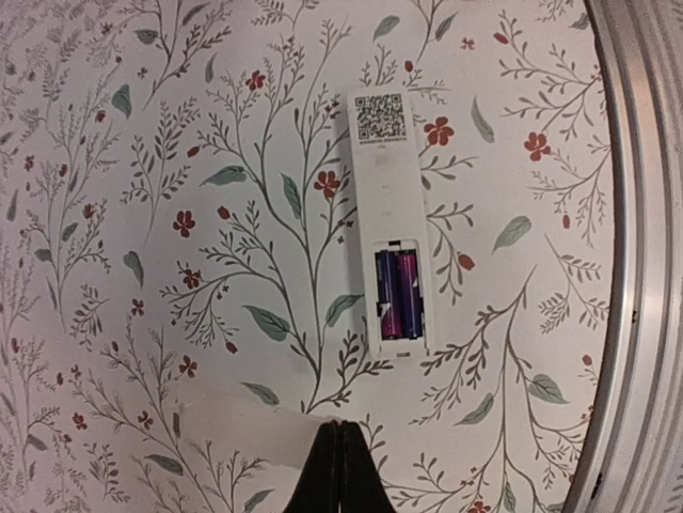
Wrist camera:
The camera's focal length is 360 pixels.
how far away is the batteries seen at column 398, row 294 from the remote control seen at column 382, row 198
0.050 metres
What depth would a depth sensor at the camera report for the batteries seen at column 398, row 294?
0.183 metres
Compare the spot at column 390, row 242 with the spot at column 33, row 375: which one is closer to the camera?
the spot at column 390, row 242
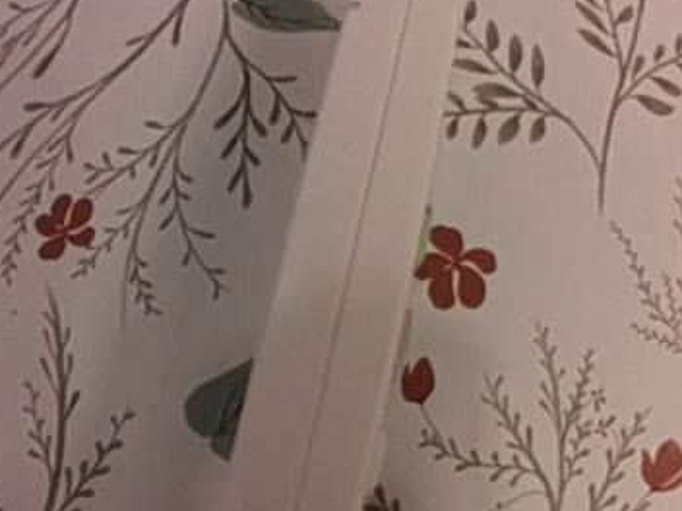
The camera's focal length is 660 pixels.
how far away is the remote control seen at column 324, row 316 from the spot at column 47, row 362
0.066 metres
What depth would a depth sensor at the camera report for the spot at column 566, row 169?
0.136 metres
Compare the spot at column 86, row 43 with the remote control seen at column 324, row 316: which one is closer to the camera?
the remote control seen at column 324, row 316
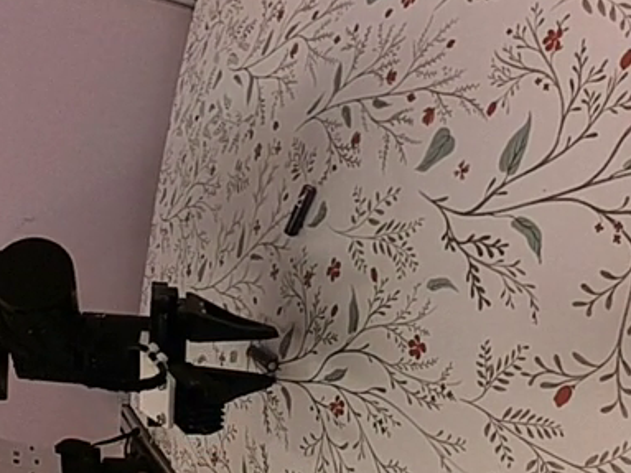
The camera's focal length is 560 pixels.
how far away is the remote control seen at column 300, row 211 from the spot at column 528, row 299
0.228 metres
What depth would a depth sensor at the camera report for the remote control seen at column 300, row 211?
0.443 metres
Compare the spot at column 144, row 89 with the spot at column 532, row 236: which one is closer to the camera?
the spot at column 532, row 236
